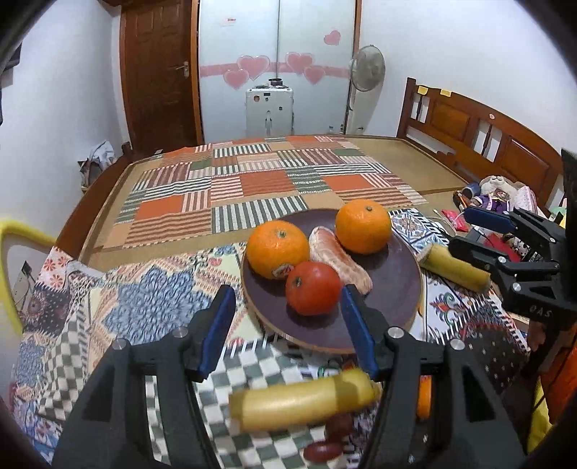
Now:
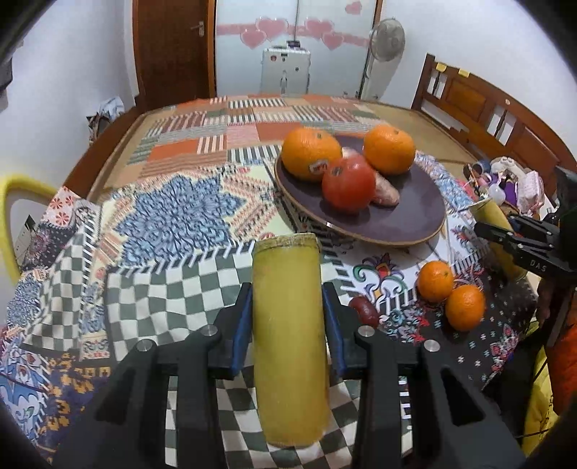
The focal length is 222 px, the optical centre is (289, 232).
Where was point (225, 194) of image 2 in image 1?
[198, 292]
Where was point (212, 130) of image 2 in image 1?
[197, 184]
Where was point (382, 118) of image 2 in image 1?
[367, 154]
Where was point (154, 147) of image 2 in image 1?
[141, 203]
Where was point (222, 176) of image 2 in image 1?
[195, 270]
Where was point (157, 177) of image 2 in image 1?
[137, 264]
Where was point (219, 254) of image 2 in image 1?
hidden
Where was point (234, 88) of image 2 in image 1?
[220, 129]
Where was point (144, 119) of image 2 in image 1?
[132, 169]
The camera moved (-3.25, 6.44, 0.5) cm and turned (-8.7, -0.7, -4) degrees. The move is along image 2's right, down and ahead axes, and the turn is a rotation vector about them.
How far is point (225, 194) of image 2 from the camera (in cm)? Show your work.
In image 1: (198, 292)
Lens distortion: too large to triangulate
Depth by eye ≈ 22.5 cm
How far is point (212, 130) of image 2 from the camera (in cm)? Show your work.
In image 1: (197, 184)
Lens distortion: too large to triangulate
Depth by eye ≈ 73.6 cm
